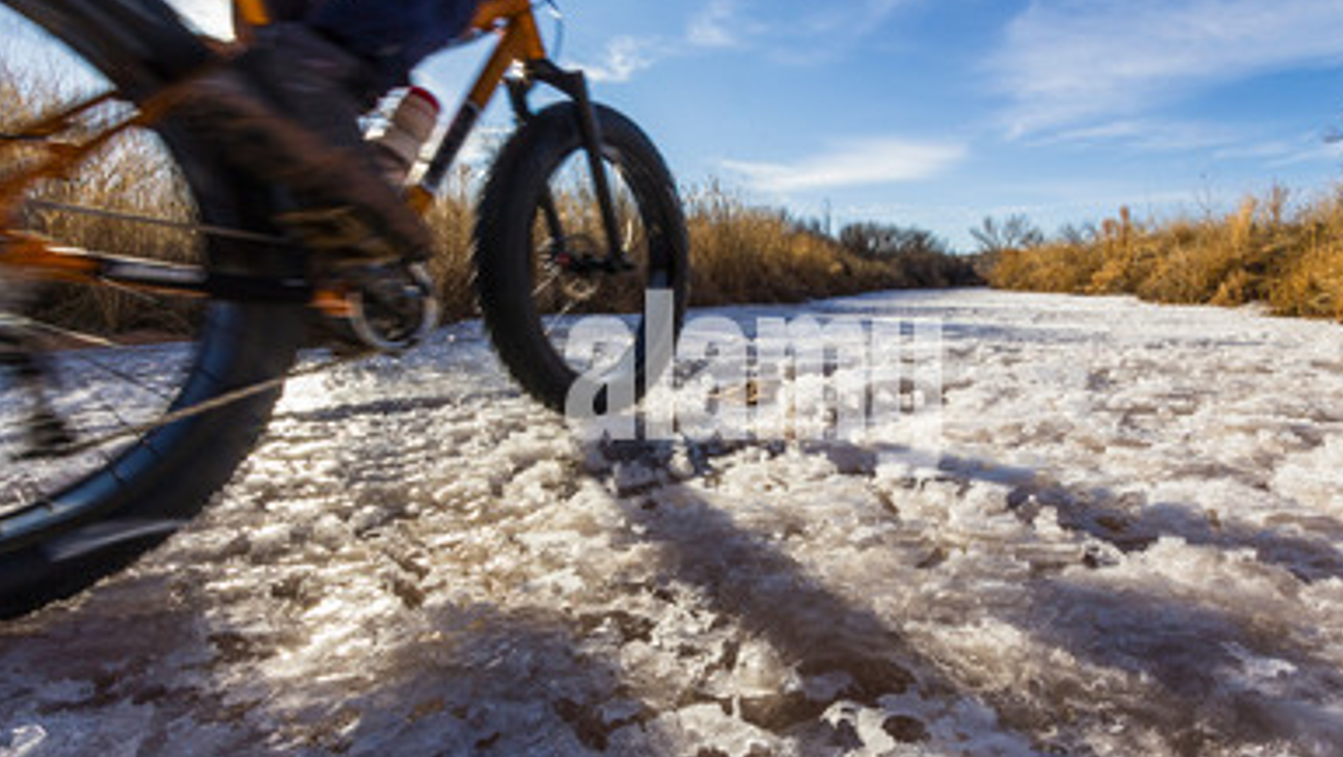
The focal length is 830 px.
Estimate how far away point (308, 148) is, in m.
1.057
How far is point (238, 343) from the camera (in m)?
1.145
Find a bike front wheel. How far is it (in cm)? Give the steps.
Position in the image: (577, 266)
Opposite edges: (570, 106), (598, 416)
Size in the image = sqrt((598 - 570)^2 + (416 - 106)^2) = 311 px
Real size: about 73.6 cm
Depth = focal length * real size / size in the image = 830 * 73.6 / 311 = 196.4 cm
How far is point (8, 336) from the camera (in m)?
1.009
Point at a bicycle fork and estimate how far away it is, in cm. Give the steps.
Position in the image: (594, 162)
Opposite edges: (542, 61), (612, 273)
Size in the image = sqrt((612 - 542)^2 + (273 - 61)^2) = 223 px
Real size: about 45.8 cm
Depth = focal length * real size / size in the image = 830 * 45.8 / 223 = 170.5 cm
